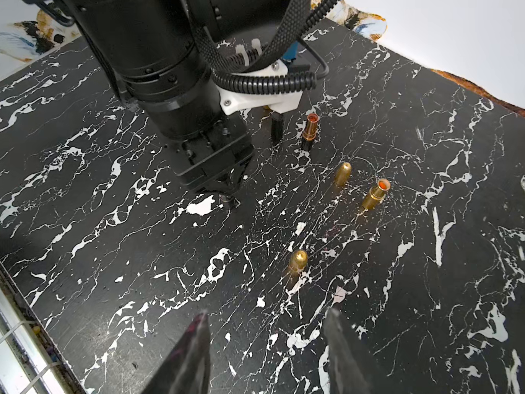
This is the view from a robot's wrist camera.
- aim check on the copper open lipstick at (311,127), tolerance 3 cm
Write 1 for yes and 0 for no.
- 0
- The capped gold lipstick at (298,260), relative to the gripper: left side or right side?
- Right.
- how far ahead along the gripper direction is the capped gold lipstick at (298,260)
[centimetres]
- Roughly 14.8 cm.
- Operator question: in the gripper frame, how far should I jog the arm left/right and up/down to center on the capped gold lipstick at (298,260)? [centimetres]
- Right: 2.8 cm and down: 10.9 cm.
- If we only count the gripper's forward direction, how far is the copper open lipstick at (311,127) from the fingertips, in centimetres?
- Roughly 30.3 cm.
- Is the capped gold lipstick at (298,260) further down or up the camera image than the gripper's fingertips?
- Up.
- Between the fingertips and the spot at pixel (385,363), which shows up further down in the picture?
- The spot at pixel (385,363).
